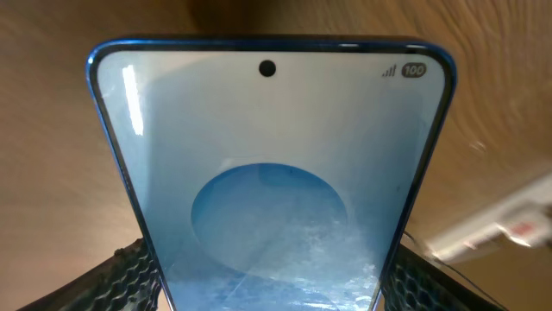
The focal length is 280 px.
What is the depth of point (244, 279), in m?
0.088
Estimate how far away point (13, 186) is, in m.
0.104
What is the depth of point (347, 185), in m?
0.068
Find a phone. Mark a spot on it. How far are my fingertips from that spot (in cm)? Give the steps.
Where the fingertips would meet: pixel (273, 255), depth ≈ 9.5 cm
Phone: pixel (272, 132), depth ≈ 6.1 cm
Forward = object depth - fingertip depth = 6.1 - 9.5 = -3.4 cm
Right of the fingertips ≈ 0.0 cm
Down from the fingertips ≈ -3.9 cm
Straight-line distance = sqrt(forward^2 + right^2 + down^2) = sqrt((-3.4)^2 + 0.0^2 + (-3.9)^2) = 5.2 cm
